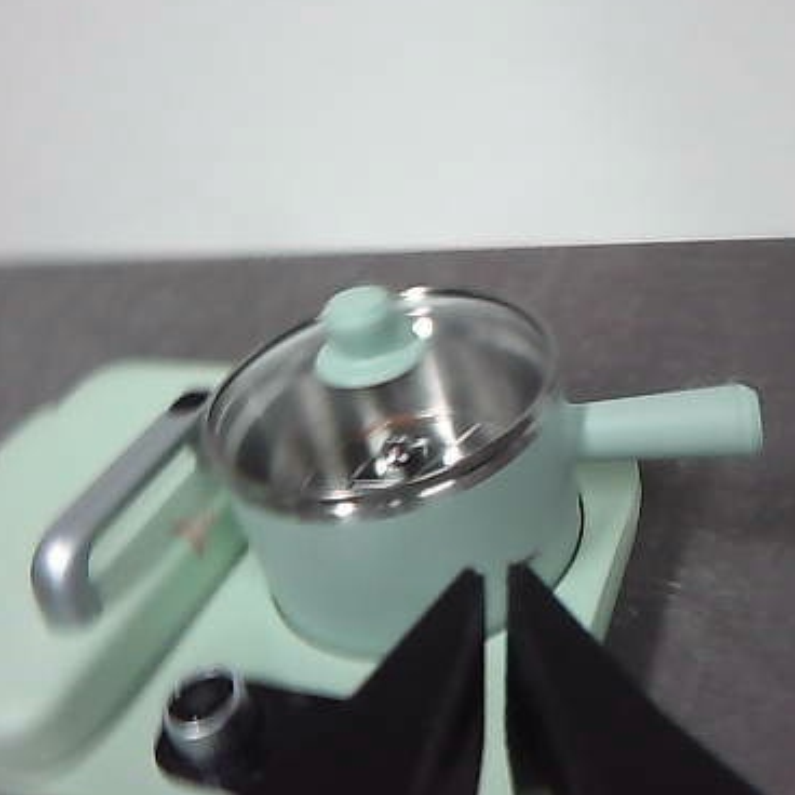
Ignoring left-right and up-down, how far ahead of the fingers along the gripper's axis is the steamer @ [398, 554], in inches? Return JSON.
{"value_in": 8.7}

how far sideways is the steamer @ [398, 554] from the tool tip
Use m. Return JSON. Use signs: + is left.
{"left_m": 0.036}

